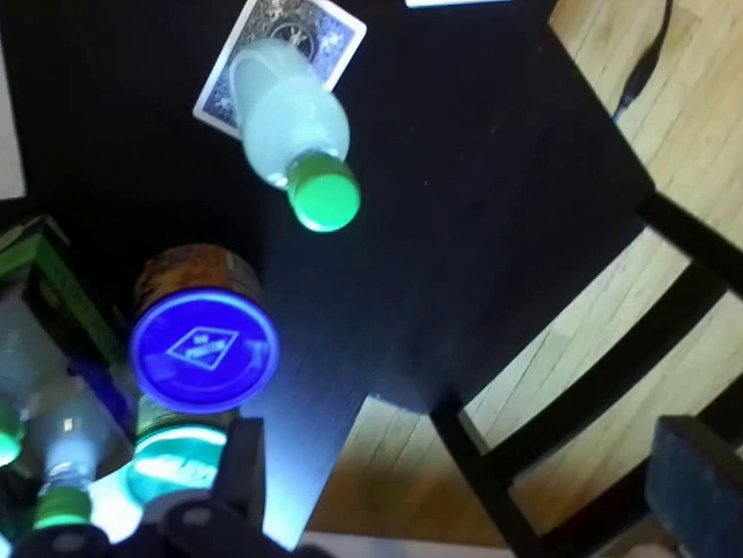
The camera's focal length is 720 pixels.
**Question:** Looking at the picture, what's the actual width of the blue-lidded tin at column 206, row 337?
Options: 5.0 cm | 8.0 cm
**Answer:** 8.0 cm

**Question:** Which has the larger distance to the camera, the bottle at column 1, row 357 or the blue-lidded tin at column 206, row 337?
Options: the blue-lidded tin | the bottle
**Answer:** the blue-lidded tin

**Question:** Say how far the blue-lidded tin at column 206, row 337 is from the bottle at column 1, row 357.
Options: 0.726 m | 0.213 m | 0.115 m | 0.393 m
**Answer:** 0.115 m

